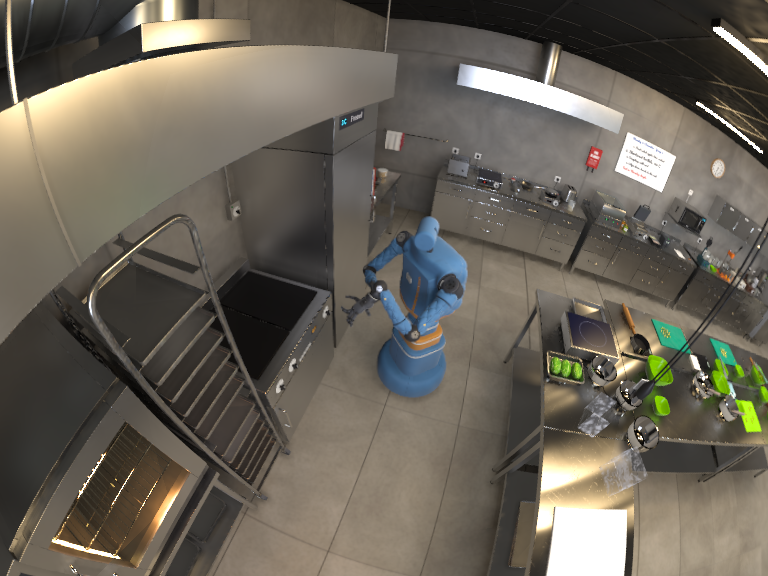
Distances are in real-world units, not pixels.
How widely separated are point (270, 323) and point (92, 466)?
4.359 feet

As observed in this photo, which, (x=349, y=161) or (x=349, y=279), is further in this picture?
(x=349, y=279)

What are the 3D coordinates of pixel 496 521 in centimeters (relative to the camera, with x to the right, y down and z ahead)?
(77.3, 160.5, 166.3)

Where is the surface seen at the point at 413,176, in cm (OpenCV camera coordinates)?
(43.7, -165.1, 447.1)

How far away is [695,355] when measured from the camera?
1733 millimetres

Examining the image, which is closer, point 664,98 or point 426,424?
point 426,424

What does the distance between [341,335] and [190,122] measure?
2.355 meters

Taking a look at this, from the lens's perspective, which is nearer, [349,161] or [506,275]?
[349,161]

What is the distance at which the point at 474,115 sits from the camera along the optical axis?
3.636m

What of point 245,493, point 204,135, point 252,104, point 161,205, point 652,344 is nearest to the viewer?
point 204,135

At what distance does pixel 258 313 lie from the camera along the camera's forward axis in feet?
5.902

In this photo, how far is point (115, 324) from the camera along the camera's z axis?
76.8cm

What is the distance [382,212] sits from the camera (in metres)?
4.673

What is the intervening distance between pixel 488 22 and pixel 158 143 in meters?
3.559

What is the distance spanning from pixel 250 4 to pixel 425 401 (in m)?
3.073

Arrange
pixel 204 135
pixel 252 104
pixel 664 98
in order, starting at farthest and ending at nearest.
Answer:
pixel 664 98 → pixel 252 104 → pixel 204 135

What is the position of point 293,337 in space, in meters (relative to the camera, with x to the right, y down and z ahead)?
(-0.509, 0.279, 1.716)

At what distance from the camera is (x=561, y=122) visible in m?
3.280

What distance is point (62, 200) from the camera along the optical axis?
0.190 m

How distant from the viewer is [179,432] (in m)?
1.207

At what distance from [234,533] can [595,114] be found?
4.868 meters

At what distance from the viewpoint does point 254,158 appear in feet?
5.422

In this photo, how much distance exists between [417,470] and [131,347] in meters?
1.933
